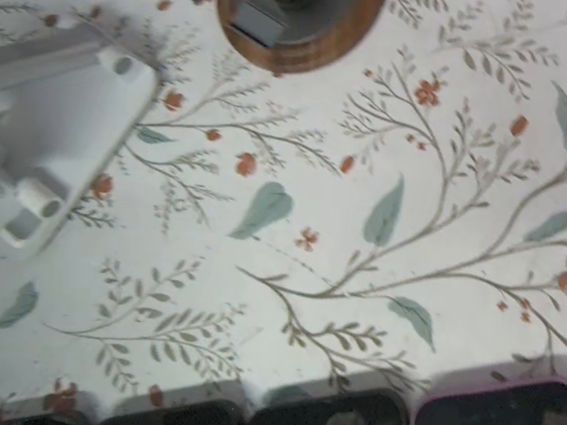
Prompt: What's the z-distance of the spot at (x=163, y=409) from the camera in metres? No need to be exact. Answer in a sentence.
Response: The distance from the camera to the spot at (x=163, y=409) is 0.28 meters.

Prompt: So how much further back is the spot at (x=256, y=366) than the spot at (x=500, y=314), then in metres? No need to be exact. Answer in a sentence.
Response: Depth-wise, the spot at (x=256, y=366) exceeds the spot at (x=500, y=314) by 0.04 meters.

Prompt: Compute the depth of the spot at (x=501, y=299) in camera coordinates. Use metres. No need to be exact. Answer in a sentence.
Response: The spot at (x=501, y=299) is at a depth of 0.23 meters.

Prompt: Need depth of the spot at (x=484, y=305) from the camera. Use metres. No need to be exact. Answer in a sentence.
Response: The z-distance from the camera to the spot at (x=484, y=305) is 0.23 meters.

Prompt: Estimate how far from the lens the spot at (x=408, y=332) is. Use metres. No need to be exact. Answer in a sentence.
Response: The estimated depth of the spot at (x=408, y=332) from the camera is 0.25 meters.

Prompt: Depth of the spot at (x=534, y=327) from the viewer in metres? No need to be exact. Answer in a sentence.
Response: The spot at (x=534, y=327) sits 0.22 meters from the camera.

